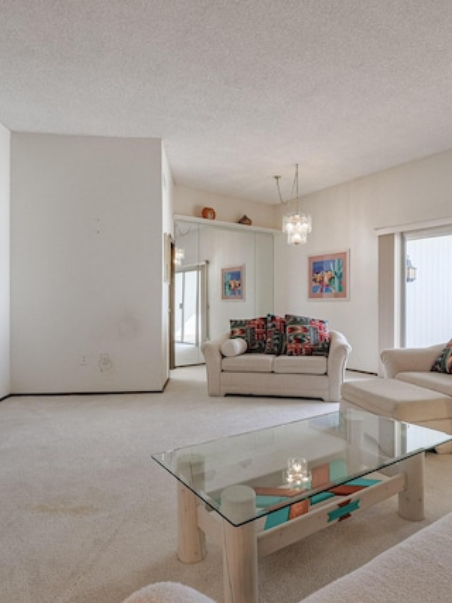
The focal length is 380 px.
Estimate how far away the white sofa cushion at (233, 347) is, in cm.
440.2
